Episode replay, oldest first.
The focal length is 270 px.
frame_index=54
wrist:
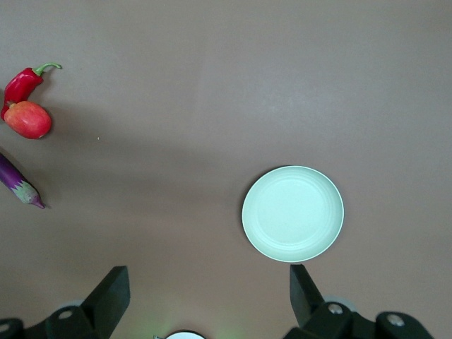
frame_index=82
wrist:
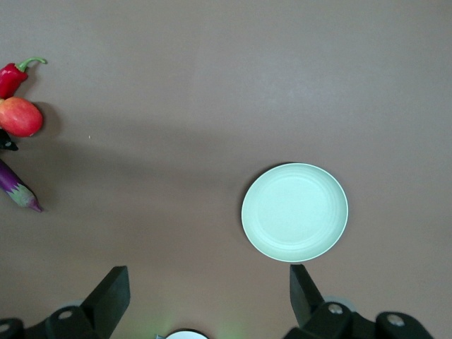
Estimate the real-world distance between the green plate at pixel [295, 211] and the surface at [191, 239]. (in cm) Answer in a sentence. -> Between the green plate at pixel [295, 211] and the surface at [191, 239], the distance is 24.2 centimeters.
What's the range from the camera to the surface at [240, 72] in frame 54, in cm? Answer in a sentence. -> The depth of the surface at [240, 72] in frame 54 is 58.2 centimeters.
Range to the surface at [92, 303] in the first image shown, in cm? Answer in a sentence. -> Judging by eye, the surface at [92, 303] in the first image shown is 11.4 centimeters from the camera.
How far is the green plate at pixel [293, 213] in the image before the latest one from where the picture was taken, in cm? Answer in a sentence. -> The estimated depth of the green plate at pixel [293, 213] in the image before the latest one from the camera is 62.3 centimeters.
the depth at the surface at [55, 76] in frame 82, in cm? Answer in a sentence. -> From the lens, the surface at [55, 76] in frame 82 is about 56.4 centimeters away.
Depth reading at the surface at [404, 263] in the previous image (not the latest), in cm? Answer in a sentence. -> The surface at [404, 263] in the previous image (not the latest) lies at roughly 64.0 centimeters from the camera.
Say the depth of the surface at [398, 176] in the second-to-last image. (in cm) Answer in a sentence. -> The camera sees the surface at [398, 176] in the second-to-last image at a depth of 60.5 centimeters.
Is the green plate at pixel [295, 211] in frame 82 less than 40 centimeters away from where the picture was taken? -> No.
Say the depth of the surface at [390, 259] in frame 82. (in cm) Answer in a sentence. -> The distance between the camera and the surface at [390, 259] in frame 82 comes out to 61.9 centimeters.
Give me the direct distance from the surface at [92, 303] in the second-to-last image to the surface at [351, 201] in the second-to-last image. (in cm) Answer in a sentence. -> The Euclidean distance from the surface at [92, 303] in the second-to-last image to the surface at [351, 201] in the second-to-last image measures 60.9 centimeters.
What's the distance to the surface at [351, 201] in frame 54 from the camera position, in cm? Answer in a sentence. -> The photo places the surface at [351, 201] in frame 54 at a depth of 62.0 centimeters.
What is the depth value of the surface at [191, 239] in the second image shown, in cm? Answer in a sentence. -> The estimated depth of the surface at [191, 239] in the second image shown from the camera is 63.2 centimeters.
